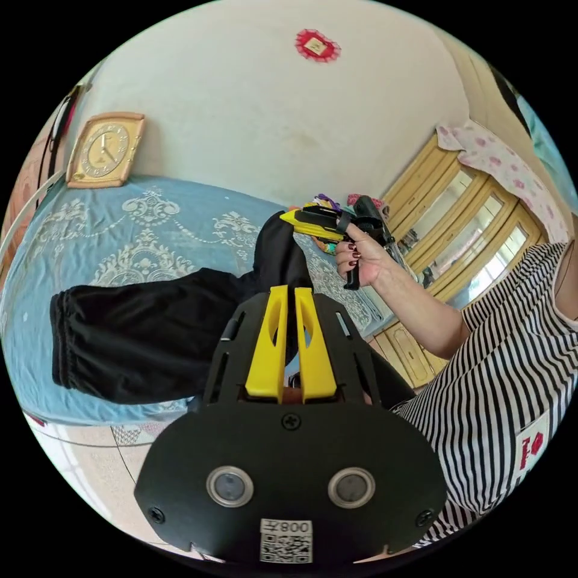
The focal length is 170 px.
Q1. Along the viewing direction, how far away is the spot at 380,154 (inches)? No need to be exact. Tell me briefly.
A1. About 51 inches.

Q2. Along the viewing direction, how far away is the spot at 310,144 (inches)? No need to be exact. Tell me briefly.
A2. Approximately 41 inches.

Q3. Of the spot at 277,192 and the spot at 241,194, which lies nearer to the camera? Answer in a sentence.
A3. The spot at 241,194 is closer to the camera.

